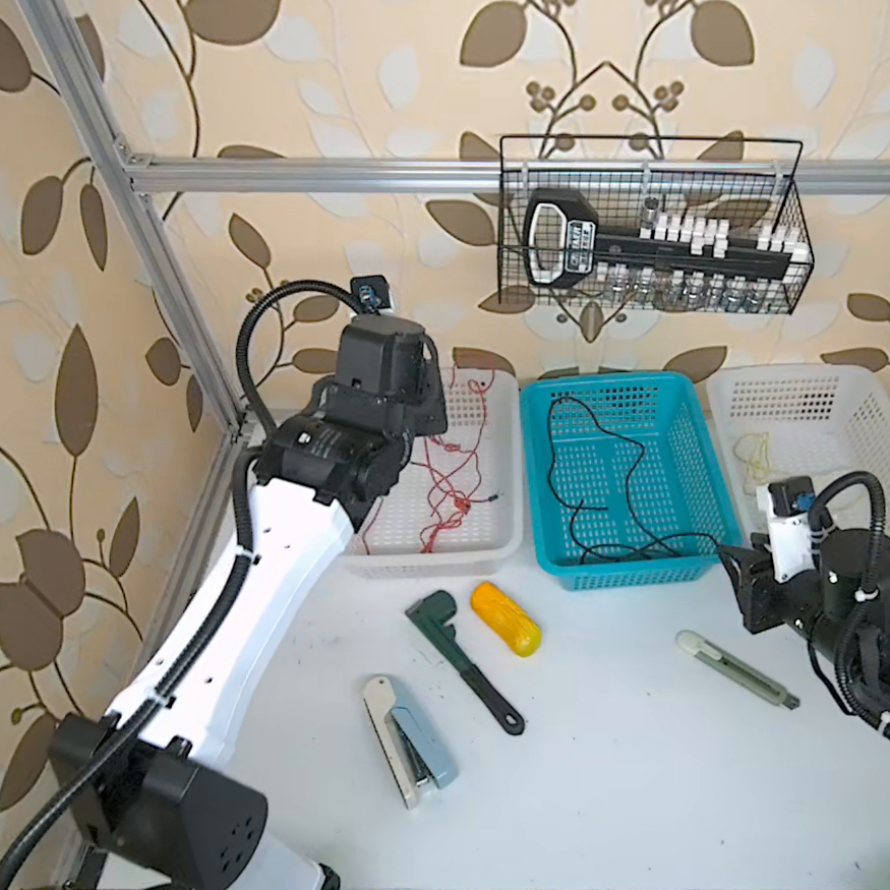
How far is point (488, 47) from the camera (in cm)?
83.2
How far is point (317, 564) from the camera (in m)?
0.509
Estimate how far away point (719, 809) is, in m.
0.843
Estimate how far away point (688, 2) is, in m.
0.798
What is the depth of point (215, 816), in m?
0.435
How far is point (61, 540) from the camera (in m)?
0.857
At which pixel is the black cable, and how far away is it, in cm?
(689, 535), 106.4 cm
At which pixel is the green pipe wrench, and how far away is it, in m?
(514, 722), 0.898 m
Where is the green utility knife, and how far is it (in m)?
(688, 640), 0.964 m
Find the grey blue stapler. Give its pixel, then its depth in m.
(417, 749), 0.854 m
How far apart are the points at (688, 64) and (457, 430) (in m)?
0.593
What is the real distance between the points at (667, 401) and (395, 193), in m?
0.485
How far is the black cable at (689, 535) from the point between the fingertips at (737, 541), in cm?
28.4
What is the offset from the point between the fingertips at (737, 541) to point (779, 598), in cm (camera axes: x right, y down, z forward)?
1.0, 4.4, -10.6
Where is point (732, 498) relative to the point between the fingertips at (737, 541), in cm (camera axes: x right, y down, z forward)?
4.9, -4.2, 21.5
